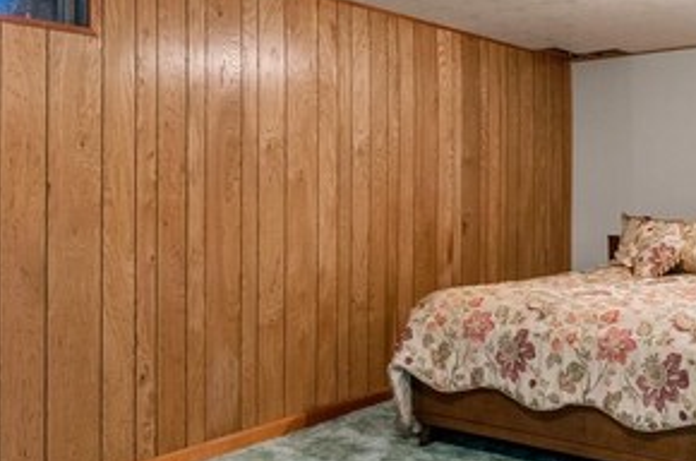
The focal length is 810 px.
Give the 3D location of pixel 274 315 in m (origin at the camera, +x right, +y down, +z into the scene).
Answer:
(-0.34, 0.41, 3.92)

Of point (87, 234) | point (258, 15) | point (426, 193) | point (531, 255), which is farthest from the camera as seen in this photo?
point (531, 255)

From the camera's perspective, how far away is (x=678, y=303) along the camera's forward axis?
10.6 ft

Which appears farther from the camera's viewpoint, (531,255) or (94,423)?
(531,255)

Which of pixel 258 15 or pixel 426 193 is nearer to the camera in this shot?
pixel 258 15

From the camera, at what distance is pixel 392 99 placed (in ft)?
14.9

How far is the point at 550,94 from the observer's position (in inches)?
229

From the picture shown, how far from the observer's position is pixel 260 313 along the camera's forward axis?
12.6 ft

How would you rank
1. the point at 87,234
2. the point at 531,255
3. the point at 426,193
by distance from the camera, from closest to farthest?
1. the point at 87,234
2. the point at 426,193
3. the point at 531,255

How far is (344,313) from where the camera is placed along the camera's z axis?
4.29 meters

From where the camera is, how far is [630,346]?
294 centimetres

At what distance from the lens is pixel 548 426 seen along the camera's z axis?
3234 mm

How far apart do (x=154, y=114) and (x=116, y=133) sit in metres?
0.20

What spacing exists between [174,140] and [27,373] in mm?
1078

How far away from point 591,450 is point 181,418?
171 cm

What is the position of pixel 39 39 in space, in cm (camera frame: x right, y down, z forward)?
(-111, -70, 303)

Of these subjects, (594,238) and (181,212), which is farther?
(594,238)

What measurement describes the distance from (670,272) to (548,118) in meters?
1.73

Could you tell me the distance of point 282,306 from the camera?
395 cm

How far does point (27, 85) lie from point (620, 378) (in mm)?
2409

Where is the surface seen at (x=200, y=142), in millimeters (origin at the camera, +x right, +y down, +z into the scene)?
(-629, -381, 3562)

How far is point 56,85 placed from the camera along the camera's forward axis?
10.1 feet

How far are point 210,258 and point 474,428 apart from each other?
1.37 metres
